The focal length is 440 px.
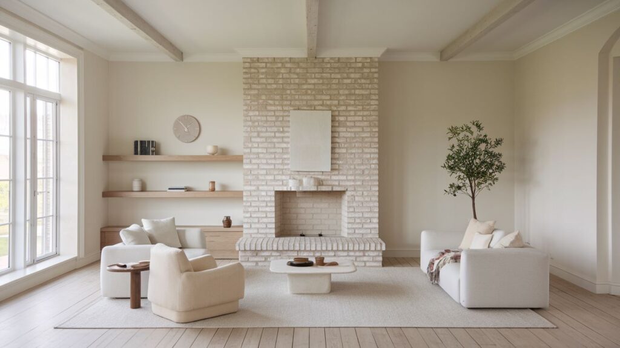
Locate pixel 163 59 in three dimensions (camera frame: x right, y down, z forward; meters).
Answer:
(-2.34, -1.84, 7.01)

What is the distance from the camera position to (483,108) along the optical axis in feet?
23.0

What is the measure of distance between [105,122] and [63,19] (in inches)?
73.6

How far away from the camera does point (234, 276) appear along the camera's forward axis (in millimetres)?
4078

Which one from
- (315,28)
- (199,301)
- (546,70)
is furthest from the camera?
(546,70)

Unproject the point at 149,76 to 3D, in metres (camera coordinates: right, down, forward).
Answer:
(-2.58, -1.58, 7.05)

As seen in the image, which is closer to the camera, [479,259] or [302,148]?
[479,259]

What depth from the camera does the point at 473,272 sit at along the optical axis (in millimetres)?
4258

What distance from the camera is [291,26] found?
221 inches

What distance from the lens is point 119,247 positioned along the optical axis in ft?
15.2

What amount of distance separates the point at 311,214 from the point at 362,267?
1270mm

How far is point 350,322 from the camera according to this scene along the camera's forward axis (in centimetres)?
391

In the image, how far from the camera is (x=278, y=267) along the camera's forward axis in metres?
4.76

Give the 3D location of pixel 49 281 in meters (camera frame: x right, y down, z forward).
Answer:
(-3.18, 1.32, 5.36)

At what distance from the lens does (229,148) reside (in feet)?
23.1

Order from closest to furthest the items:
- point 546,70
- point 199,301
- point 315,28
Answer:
point 199,301 → point 315,28 → point 546,70

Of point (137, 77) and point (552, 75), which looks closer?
point (552, 75)

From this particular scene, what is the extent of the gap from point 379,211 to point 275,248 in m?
1.88

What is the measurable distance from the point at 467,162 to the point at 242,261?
138 inches

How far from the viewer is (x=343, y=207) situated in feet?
22.5

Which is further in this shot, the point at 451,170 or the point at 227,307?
the point at 451,170

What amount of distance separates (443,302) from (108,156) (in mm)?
5277

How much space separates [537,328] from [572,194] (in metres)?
2.30
